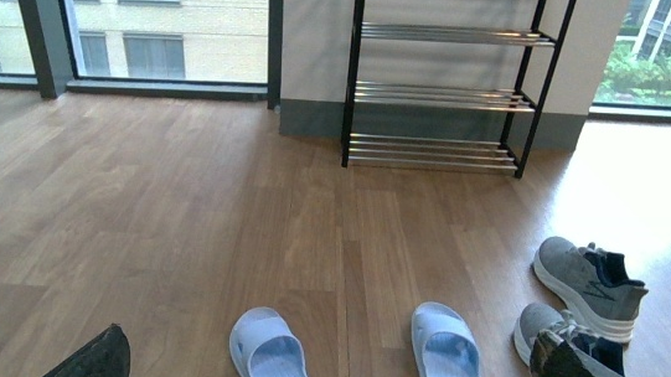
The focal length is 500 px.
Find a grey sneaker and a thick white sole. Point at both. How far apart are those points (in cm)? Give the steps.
Grey sneaker: at (588, 275), depth ~ 85.1 cm
Thick white sole: at (619, 331), depth ~ 80.3 cm
Offset in the image plane ~ 9.1 cm
Depth offset = 85.1 - 80.3 = 4.8 cm
Straight-line distance = sqrt(offset in the image plane**2 + depth offset**2) = sqrt(9.1**2 + 4.8**2) = 10.3 cm
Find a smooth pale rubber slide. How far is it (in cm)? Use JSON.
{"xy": [266, 350], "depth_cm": 75.9}
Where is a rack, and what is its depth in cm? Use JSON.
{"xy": [368, 148], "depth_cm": 148.0}
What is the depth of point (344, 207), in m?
1.170
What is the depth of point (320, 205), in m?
1.181
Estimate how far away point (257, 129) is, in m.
1.605
